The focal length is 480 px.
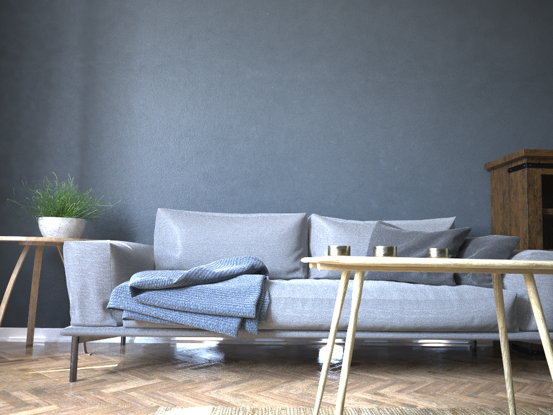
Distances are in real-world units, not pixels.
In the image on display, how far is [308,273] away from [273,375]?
0.73 metres

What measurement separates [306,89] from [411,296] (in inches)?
62.2

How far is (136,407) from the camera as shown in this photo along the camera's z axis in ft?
5.55

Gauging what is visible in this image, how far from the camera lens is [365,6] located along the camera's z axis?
3.19m

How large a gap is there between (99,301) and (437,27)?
2709 millimetres

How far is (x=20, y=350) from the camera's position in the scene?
261cm

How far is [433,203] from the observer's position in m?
3.10

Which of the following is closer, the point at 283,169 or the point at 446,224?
the point at 446,224

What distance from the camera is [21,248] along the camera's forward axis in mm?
2921

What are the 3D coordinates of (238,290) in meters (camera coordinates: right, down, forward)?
(-0.16, 0.33, 2.06)

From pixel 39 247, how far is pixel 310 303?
1.57 m

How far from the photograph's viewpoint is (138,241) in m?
2.97

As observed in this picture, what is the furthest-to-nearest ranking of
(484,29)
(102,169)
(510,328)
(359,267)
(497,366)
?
(484,29)
(102,169)
(497,366)
(510,328)
(359,267)

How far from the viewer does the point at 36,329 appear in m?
2.88

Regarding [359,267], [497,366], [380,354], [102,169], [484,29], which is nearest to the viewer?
[359,267]

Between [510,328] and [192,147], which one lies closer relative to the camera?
[510,328]

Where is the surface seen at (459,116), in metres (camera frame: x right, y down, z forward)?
(1.21, -0.65, 3.16)

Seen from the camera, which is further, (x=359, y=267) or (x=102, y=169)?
(x=102, y=169)

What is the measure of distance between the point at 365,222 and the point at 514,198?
2.96 ft

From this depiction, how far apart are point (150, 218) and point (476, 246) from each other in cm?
189

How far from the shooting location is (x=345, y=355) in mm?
1286

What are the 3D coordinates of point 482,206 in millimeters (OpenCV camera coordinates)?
(1343, -55, 3121)

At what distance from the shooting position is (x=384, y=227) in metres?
2.60
